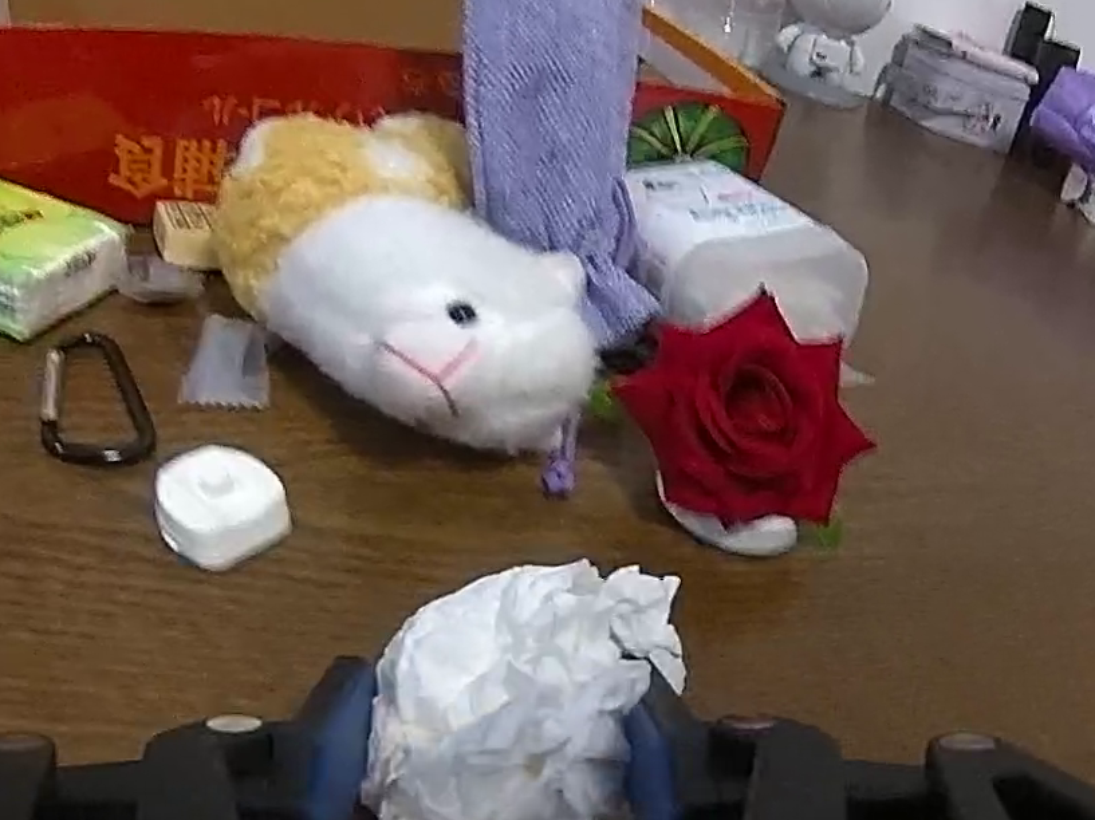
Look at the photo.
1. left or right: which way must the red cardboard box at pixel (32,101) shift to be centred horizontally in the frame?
right
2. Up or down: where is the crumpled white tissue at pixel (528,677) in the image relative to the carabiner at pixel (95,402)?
down
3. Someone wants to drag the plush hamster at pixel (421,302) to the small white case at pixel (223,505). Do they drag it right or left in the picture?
left
